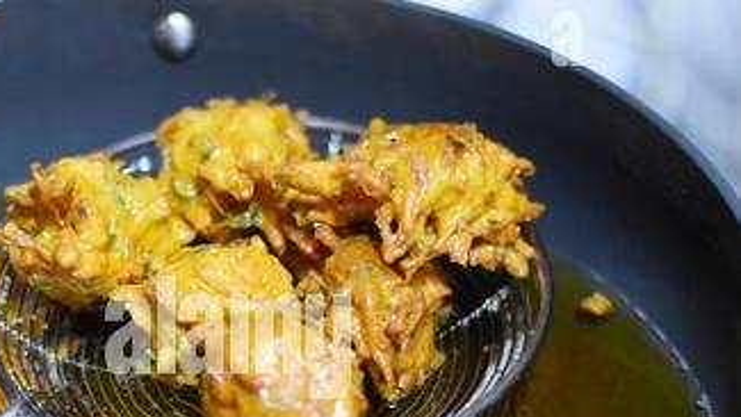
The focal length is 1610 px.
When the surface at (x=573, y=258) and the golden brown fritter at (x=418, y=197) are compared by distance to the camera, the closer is the golden brown fritter at (x=418, y=197).
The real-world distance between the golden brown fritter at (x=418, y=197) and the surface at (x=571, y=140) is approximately 7.3 cm.
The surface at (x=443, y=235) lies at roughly 38.0 cm from the camera.
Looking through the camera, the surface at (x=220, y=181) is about 40.0 cm away.
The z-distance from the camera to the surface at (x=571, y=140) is 42.8 cm.
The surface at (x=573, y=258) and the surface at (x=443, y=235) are 7.0 cm apart.
